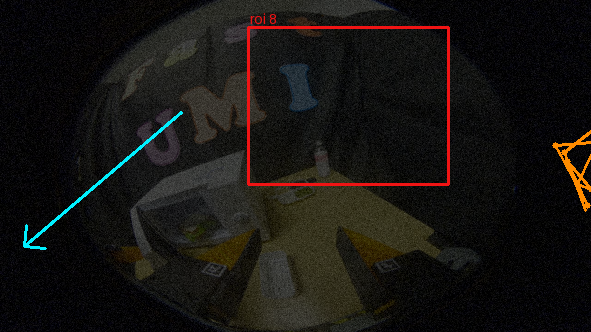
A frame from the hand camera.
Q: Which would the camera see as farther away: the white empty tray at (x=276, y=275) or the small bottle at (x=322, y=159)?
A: the small bottle
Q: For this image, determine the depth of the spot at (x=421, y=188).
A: 25.5 inches
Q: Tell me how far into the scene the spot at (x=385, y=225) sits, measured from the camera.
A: 14.0 inches
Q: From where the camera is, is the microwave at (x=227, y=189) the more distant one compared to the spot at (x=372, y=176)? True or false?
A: false
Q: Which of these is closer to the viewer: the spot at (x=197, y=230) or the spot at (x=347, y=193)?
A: the spot at (x=197, y=230)
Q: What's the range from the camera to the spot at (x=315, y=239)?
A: 15.1 inches
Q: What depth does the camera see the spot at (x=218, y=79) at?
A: 20.2 inches
